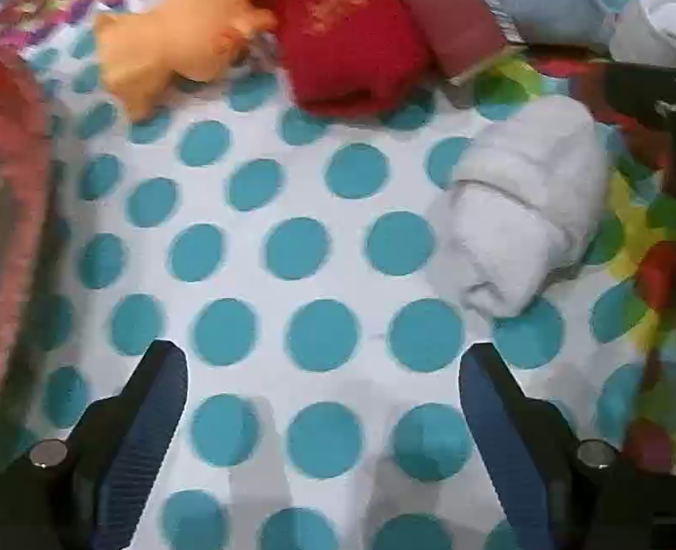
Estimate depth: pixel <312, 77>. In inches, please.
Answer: 7.2 in.
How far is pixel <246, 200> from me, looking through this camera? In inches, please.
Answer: 7.7 in.
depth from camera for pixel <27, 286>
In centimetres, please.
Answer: 15.4 cm.
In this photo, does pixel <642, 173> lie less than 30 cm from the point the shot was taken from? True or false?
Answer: True.
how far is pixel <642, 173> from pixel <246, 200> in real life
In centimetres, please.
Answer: 15.4 cm.
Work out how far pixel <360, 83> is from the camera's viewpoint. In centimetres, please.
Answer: 17.5 cm.
